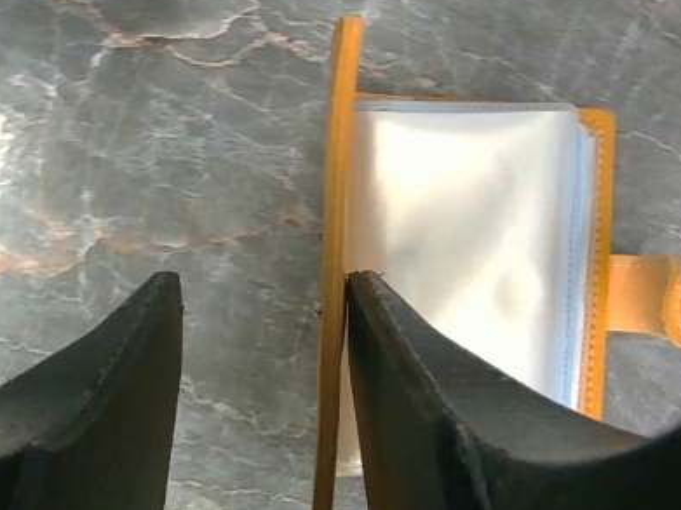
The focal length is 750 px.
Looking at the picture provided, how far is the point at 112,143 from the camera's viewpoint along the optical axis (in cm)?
19.1

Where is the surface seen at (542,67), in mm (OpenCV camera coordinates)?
(56, -53, 213)

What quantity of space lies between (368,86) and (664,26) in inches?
3.50

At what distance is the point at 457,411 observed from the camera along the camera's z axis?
0.270 ft

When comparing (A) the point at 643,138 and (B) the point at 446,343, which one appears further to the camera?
(A) the point at 643,138

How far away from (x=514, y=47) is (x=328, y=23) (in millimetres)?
53

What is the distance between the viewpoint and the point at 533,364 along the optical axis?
18.3 cm

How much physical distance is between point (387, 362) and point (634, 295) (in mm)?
119

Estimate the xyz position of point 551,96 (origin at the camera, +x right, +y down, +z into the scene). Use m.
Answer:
(0.059, -0.045, 0.214)

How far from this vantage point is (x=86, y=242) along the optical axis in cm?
19.2

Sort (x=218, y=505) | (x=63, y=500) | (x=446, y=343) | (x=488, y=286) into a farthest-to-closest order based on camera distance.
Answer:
(x=218, y=505)
(x=488, y=286)
(x=446, y=343)
(x=63, y=500)

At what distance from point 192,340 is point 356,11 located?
0.099 meters

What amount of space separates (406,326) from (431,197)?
0.217ft

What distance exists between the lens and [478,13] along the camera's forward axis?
0.208 m

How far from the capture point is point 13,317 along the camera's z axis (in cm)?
18.9

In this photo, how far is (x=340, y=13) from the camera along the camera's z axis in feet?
0.658

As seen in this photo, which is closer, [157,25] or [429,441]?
[429,441]

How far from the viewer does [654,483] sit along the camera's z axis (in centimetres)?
4.0

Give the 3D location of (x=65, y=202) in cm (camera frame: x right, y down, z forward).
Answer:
(-7.2, -1.4, 19.0)

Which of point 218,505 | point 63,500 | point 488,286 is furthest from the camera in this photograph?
point 218,505

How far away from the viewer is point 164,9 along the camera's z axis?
19.1cm

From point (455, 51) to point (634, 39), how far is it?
53 millimetres

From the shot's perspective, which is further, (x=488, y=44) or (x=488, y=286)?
(x=488, y=44)
